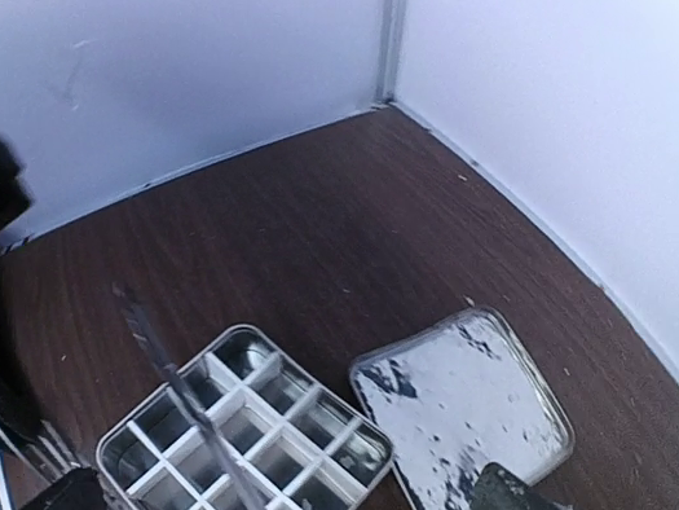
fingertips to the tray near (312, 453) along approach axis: 0.174 meters.
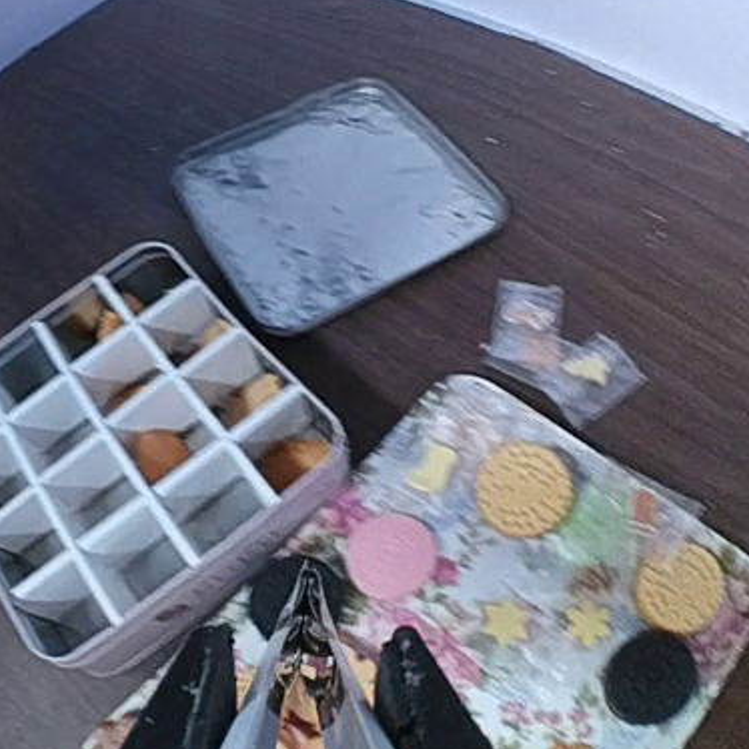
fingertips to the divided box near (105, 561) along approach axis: 0.163 meters.
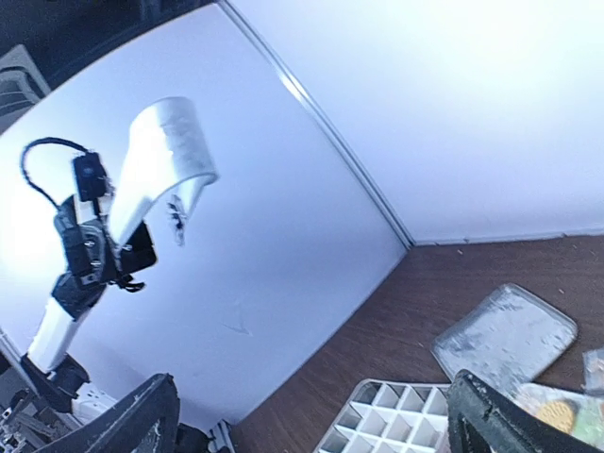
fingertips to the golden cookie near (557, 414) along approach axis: 0.067 meters.
